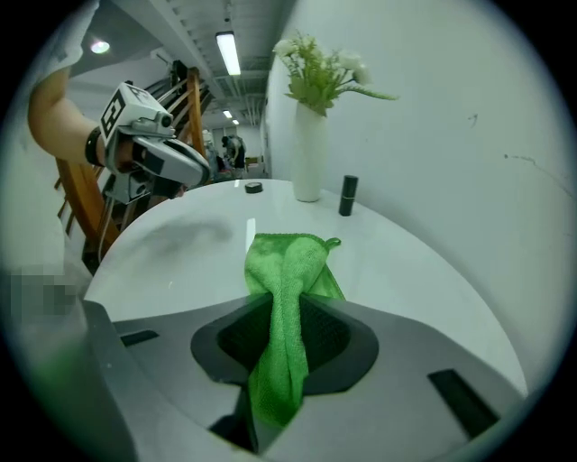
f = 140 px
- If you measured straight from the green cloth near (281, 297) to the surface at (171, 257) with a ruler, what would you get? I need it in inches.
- Around 7.6 in, point to point.
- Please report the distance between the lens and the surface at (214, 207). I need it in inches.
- It's 12.0 in away.
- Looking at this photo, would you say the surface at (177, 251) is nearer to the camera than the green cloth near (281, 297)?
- nope
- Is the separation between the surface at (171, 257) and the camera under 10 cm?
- nope
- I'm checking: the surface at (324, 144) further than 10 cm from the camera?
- yep
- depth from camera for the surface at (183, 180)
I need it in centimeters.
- Its depth is about 13.0 cm.
